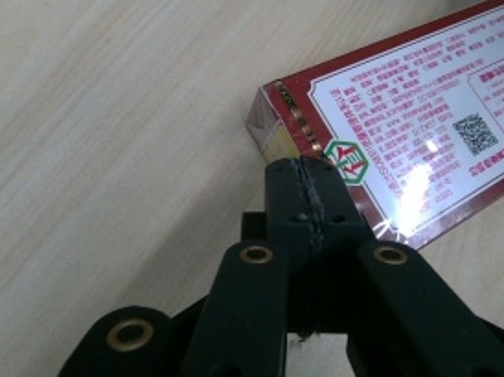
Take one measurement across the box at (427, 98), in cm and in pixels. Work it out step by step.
Actual size ≈ 5.8 cm
Edges: (390, 39), (492, 201)
Size in the image = √((492 - 390)² + (201 - 39)²) = 191 px
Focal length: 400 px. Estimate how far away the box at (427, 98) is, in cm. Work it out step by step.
Distance from the camera = focal length · actual size / size in the image = 400 · 5.8 / 191 = 12.1 cm
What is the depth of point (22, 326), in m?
0.101
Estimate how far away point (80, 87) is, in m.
0.126
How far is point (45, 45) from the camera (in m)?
0.128
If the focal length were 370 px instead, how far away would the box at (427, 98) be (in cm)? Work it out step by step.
Distance from the camera = focal length · actual size / size in the image = 370 · 5.8 / 191 = 11.2 cm
